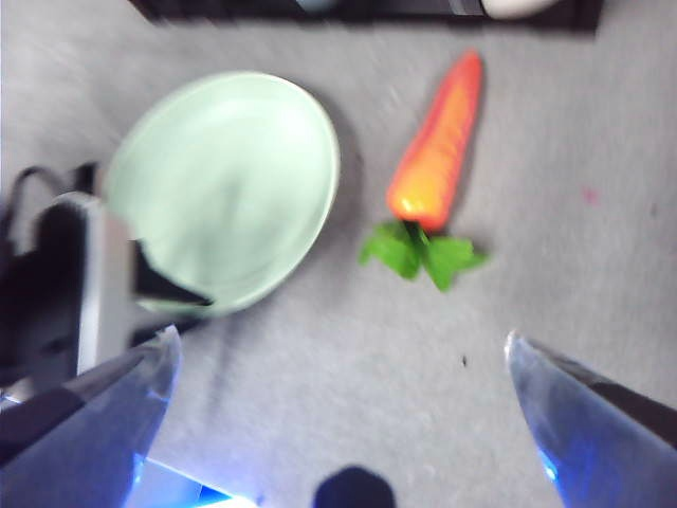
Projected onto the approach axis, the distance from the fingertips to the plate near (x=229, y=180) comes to twenty-seven centimetres.
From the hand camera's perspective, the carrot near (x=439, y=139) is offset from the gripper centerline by three centimetres up.
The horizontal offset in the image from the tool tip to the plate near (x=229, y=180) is nine centimetres left.
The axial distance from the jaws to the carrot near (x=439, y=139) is twenty centimetres.
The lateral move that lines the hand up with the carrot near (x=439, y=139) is six centimetres right.
